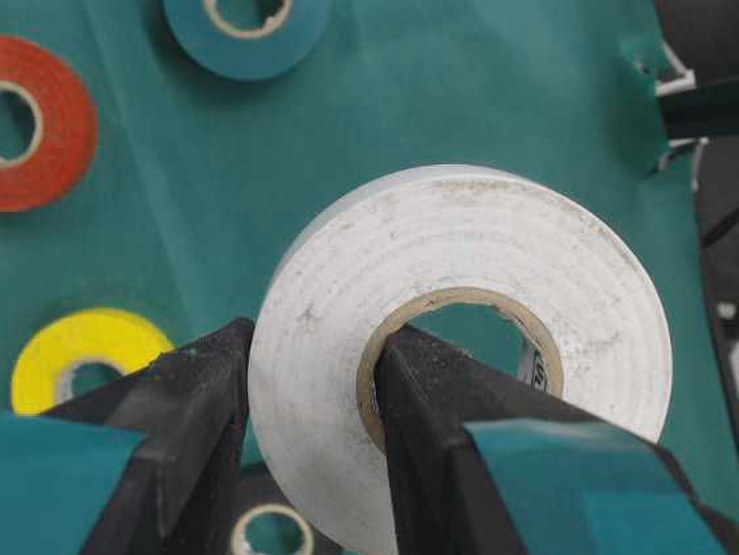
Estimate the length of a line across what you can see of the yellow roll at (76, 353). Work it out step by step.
True size: about 6.8 cm
Edges: (10, 383), (148, 321)
Size in the image = sqrt((148 - 10)^2 + (383 - 321)^2) = 151 px
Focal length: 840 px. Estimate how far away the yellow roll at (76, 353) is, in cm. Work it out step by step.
Distance from the camera = focal length * true size / size in the image = 840 * 6.8 / 151 = 37.8 cm
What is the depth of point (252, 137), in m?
0.386
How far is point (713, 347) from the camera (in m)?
0.403
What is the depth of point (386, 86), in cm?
38.4
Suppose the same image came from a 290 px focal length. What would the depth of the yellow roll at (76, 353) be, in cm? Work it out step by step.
Distance from the camera = focal length * true size / size in the image = 290 * 6.8 / 151 = 13.1 cm
